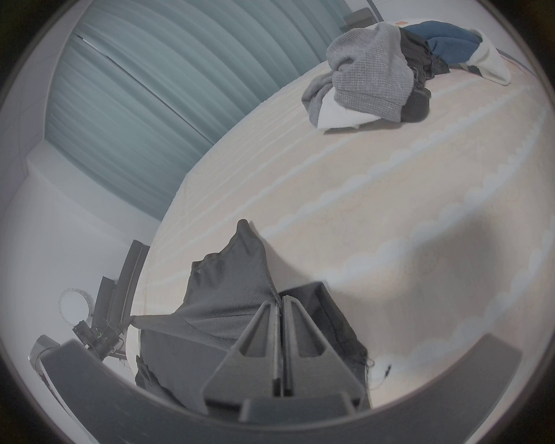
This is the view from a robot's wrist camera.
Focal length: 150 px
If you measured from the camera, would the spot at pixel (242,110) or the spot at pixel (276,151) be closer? the spot at pixel (276,151)
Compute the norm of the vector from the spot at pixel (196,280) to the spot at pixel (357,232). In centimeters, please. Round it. 24 centimeters
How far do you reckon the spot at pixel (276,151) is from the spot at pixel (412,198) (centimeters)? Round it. 24 centimeters
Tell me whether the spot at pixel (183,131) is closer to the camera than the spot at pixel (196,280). no
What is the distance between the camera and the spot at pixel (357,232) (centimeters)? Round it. 12 centimeters
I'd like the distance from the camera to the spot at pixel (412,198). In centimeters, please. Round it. 10 centimeters
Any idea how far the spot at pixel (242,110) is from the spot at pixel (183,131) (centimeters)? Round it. 58 centimeters
